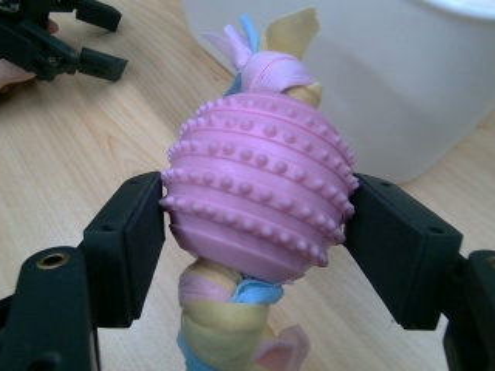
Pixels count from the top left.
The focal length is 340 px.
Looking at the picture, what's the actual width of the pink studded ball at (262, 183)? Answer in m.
Approximately 0.054 m.
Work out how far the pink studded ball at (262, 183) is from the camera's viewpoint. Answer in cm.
About 7.8 cm from the camera.
